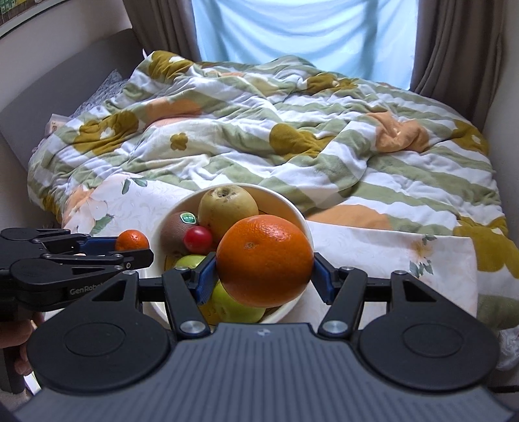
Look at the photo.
would the large orange at x=263, y=255 be more than 2 cm across
Answer:
Yes
The white bowl at x=271, y=203 is how far from the red fruit at x=197, y=238? No need to be exact.
Answer:
Approximately 11 cm
Please report the distance between the lens and the white bowl. No need to be exact.
Answer:
Approximately 31 cm
